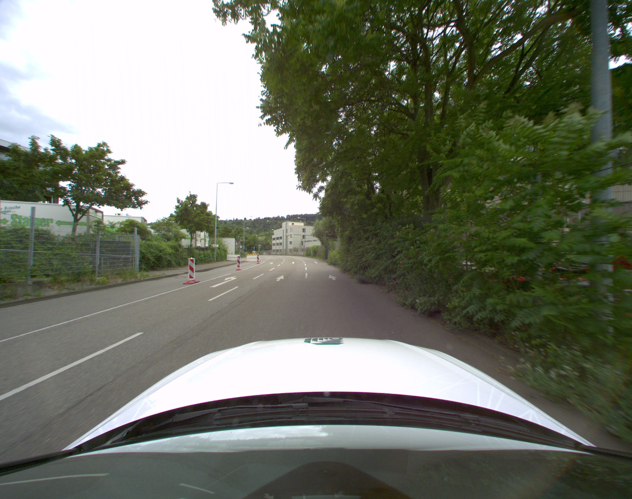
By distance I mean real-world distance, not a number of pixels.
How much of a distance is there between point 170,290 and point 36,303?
371 cm

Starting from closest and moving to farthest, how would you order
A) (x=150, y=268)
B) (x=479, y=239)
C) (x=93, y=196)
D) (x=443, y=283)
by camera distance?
(x=479, y=239) < (x=443, y=283) < (x=93, y=196) < (x=150, y=268)

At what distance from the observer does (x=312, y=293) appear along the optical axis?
874cm

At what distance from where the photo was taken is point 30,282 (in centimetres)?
829

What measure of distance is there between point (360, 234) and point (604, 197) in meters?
9.48

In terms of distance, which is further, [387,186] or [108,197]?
[108,197]

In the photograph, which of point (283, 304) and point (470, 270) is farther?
point (283, 304)

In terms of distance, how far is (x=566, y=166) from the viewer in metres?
2.87

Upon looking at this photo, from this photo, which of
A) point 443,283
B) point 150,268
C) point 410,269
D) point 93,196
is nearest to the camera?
point 443,283

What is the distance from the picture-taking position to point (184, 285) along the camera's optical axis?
1146cm

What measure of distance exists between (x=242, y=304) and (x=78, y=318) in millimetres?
3871

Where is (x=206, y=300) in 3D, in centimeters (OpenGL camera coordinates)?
(-376, -170, -780)

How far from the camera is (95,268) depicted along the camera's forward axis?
35.3 feet

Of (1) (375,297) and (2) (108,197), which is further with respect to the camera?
(2) (108,197)

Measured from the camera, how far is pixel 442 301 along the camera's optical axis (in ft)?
15.7

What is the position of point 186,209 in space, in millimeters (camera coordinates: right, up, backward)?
(-14823, 4232, -26269)

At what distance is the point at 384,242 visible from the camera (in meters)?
8.18

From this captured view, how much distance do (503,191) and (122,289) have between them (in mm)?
13980

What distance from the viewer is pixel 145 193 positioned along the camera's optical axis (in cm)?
1474

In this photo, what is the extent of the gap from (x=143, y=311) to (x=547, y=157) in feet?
28.4

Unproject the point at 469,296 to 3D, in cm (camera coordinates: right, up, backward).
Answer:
(238, -76, -377)

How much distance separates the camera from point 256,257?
3981 cm

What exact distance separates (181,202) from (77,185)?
14.0 meters
